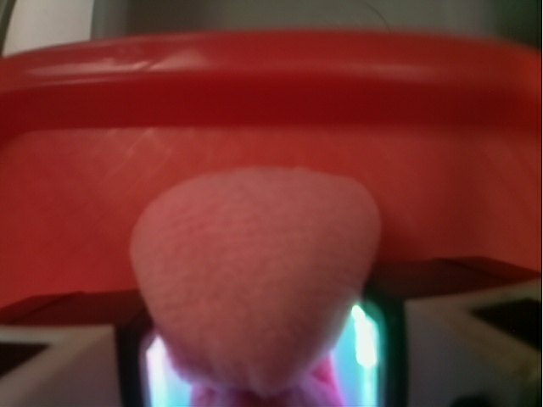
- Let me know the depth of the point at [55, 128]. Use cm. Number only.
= 8.2
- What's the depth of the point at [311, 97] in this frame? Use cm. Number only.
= 6.9
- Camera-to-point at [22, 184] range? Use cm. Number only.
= 8.5
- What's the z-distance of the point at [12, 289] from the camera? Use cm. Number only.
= 8.6
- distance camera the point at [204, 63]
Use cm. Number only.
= 6.4
